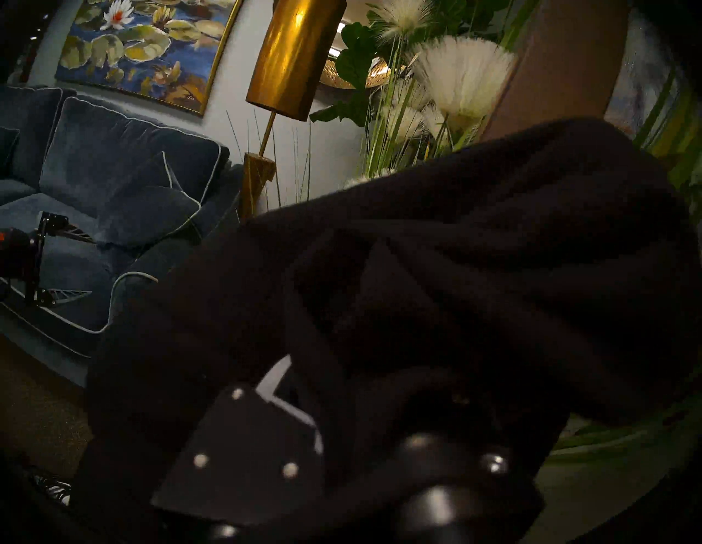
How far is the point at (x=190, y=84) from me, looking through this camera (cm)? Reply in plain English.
The point at (x=190, y=84) sits 117.5 centimetres from the camera.

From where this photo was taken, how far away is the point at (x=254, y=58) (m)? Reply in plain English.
Measured from the camera, the point at (x=254, y=58) is 1.155 metres away.

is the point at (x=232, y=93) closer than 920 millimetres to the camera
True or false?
False.

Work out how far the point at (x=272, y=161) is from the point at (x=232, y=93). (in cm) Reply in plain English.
From the point at (x=272, y=161) to the point at (x=232, y=93) it is 66.8 centimetres.

